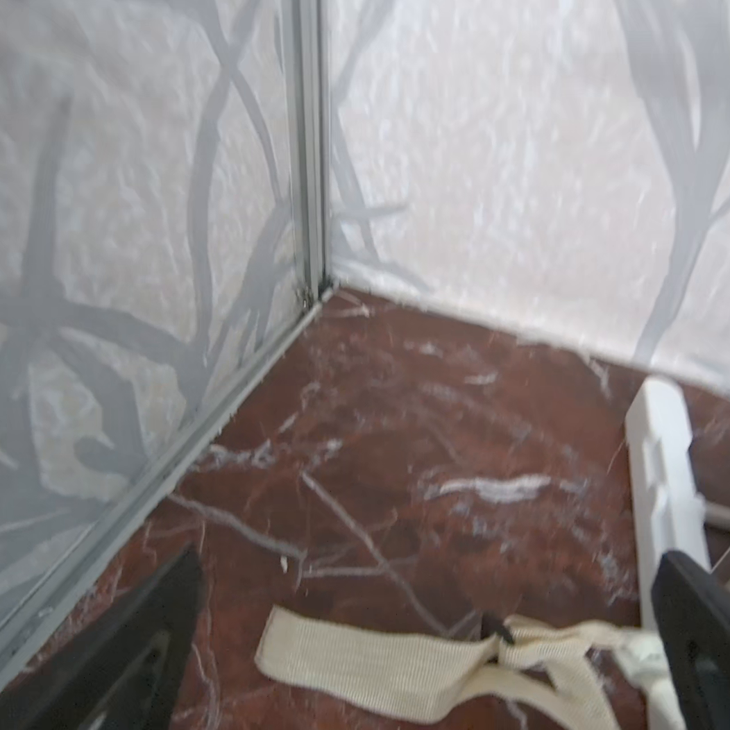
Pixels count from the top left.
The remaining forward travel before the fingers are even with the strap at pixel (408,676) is 0.070 metres.
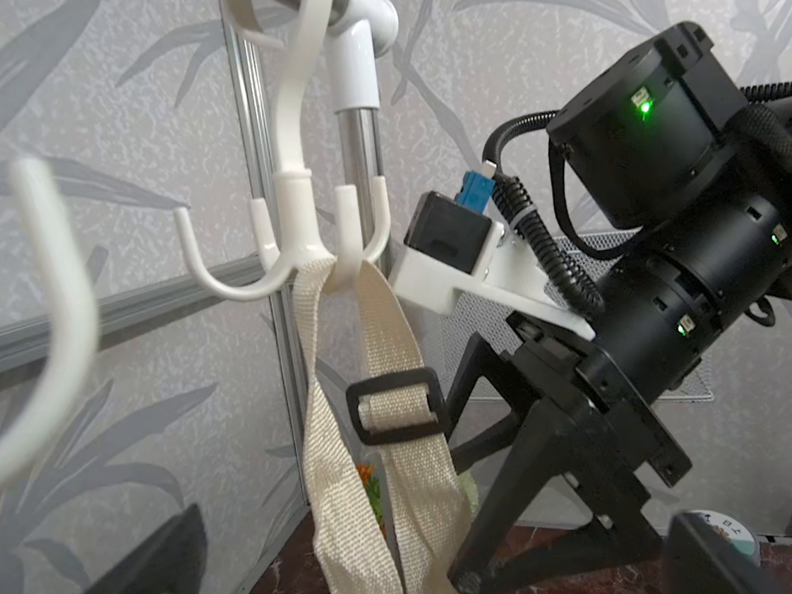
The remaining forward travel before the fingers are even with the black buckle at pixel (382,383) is 0.086 metres.
